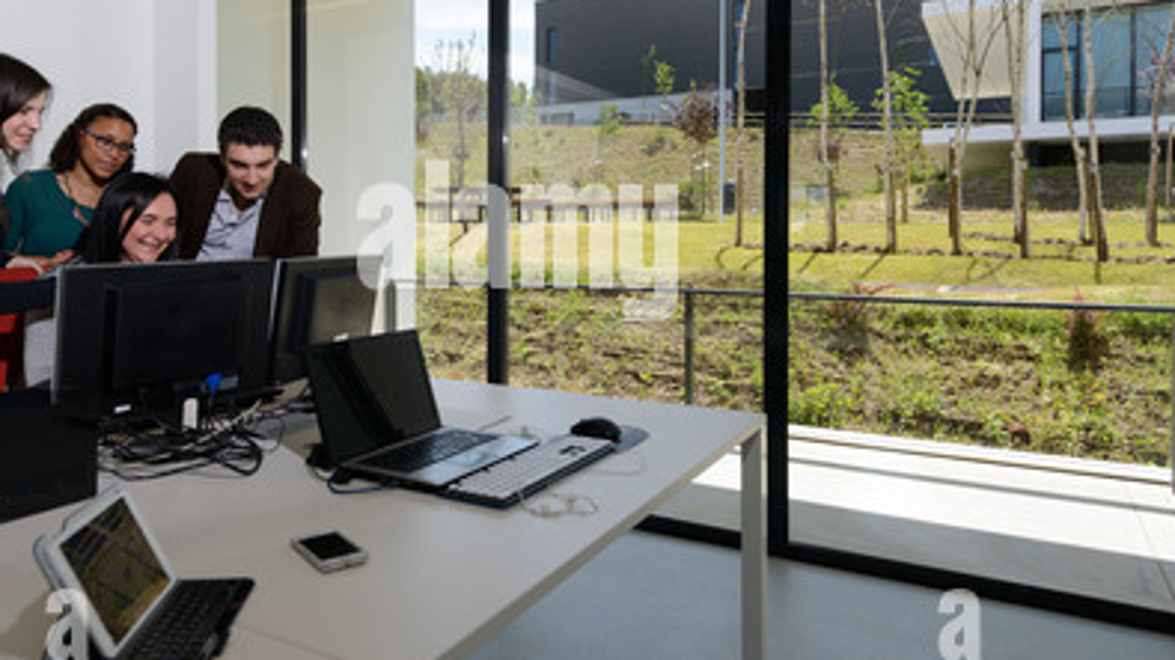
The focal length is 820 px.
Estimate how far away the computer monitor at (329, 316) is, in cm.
213.1
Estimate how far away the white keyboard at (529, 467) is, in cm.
163.5
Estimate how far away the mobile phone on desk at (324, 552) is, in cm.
124.0
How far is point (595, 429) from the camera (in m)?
1.924
